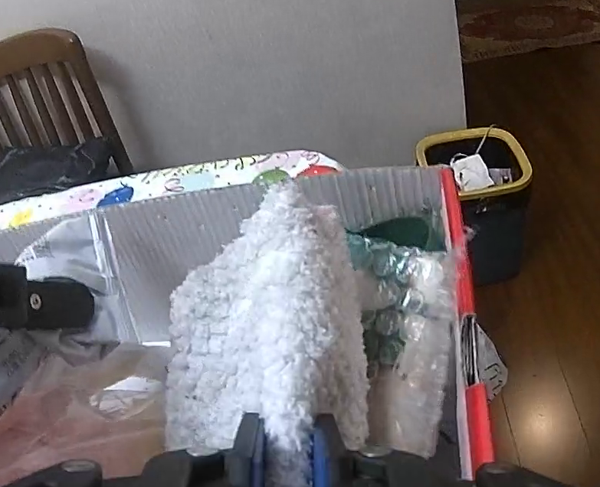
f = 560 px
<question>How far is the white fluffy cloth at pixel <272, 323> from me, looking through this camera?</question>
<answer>13.8 cm.</answer>
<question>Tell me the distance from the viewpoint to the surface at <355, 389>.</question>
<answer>13.4 cm.</answer>
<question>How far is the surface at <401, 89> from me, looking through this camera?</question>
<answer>120.2 cm.</answer>
